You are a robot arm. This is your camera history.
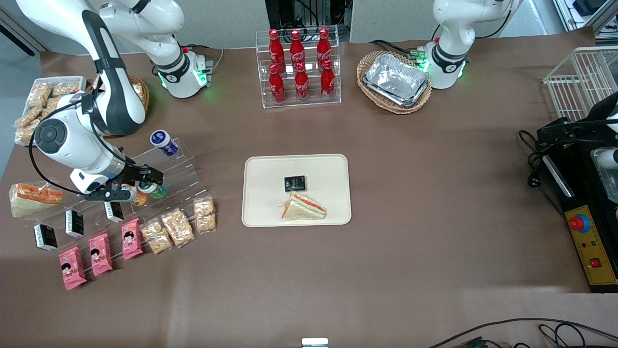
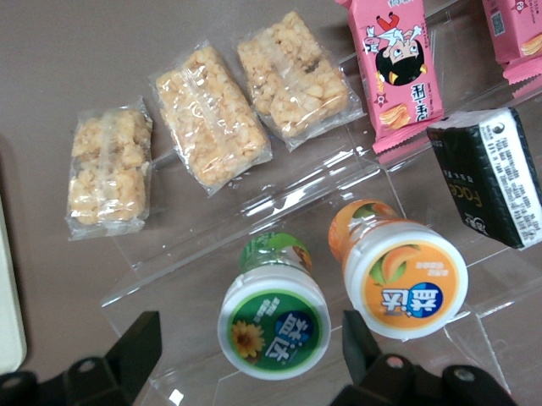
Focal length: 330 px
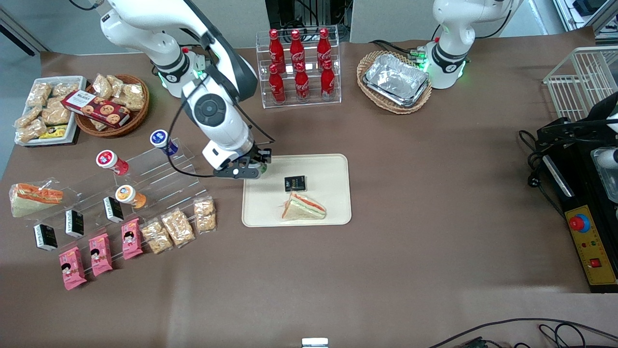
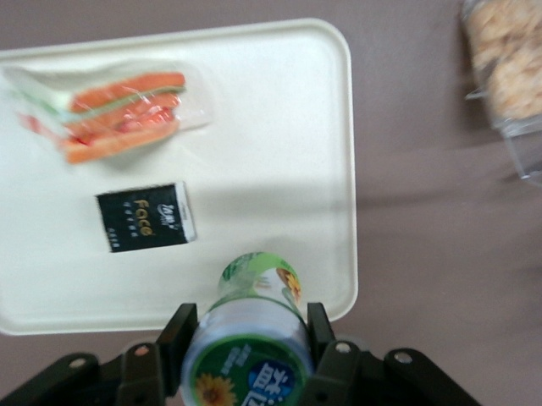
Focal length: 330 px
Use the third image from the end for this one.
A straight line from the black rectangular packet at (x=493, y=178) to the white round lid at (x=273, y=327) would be 13 centimeters long.
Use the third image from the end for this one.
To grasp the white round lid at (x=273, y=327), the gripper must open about 5 centimeters.
